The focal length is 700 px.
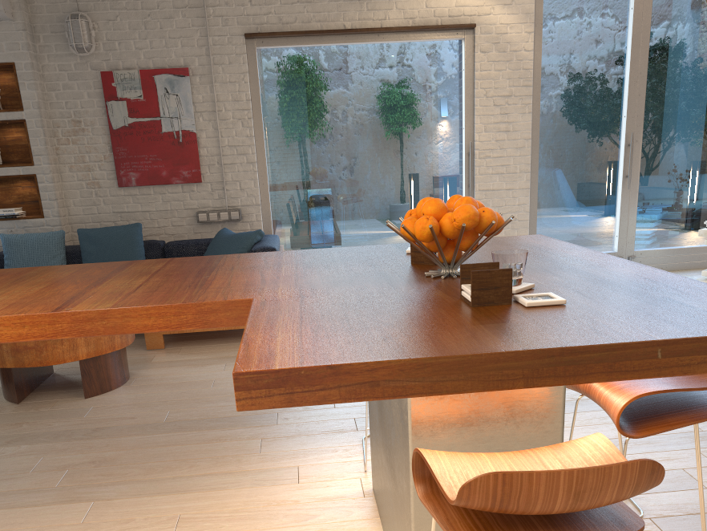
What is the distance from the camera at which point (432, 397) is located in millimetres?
1573

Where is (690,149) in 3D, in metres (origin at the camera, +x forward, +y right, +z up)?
(7.08, 3.27, 1.10)

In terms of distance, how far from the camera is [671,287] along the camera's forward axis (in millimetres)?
1704

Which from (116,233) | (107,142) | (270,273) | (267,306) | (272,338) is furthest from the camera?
(107,142)

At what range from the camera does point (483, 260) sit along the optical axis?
2310 millimetres

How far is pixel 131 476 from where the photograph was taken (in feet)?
9.57

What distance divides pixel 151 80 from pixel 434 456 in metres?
5.77

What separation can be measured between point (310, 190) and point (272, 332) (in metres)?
5.42

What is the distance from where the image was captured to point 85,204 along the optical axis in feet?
21.5

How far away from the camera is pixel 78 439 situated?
134 inches

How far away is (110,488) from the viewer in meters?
2.81

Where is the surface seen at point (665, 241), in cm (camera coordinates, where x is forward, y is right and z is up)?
(719, 315, 24)

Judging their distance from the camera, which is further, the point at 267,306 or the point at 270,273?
the point at 270,273

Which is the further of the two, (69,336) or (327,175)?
(327,175)

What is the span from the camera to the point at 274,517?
2.48m

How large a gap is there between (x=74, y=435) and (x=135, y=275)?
59.0 inches

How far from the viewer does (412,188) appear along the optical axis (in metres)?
6.90

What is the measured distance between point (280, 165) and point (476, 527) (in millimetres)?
5793

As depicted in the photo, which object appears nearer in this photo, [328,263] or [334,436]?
[328,263]

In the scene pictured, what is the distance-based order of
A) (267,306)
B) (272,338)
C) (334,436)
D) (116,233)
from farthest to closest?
1. (116,233)
2. (334,436)
3. (267,306)
4. (272,338)

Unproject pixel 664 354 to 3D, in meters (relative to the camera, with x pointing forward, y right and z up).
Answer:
(1.25, 0.56, -0.16)

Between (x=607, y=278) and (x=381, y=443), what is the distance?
875 millimetres

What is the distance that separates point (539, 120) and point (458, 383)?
19.8 ft
